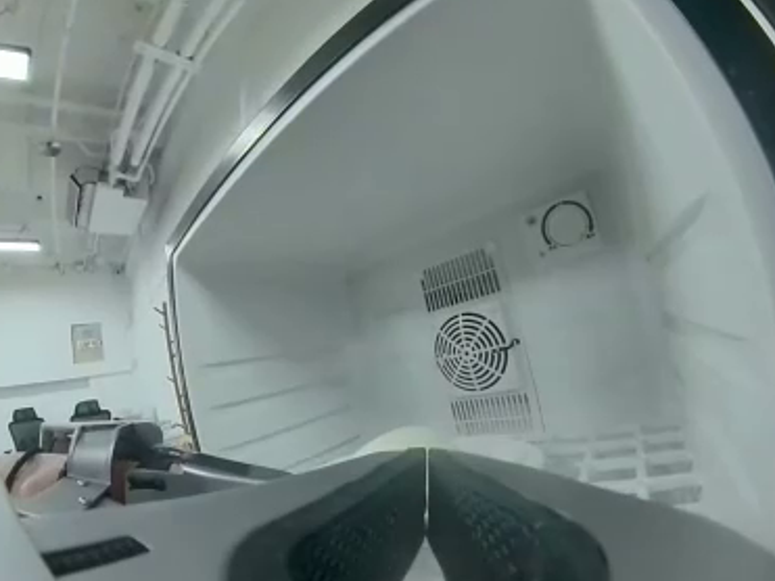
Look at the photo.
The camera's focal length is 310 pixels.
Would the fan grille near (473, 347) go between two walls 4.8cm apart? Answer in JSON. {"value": false}
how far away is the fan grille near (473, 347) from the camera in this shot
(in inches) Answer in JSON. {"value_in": 12}
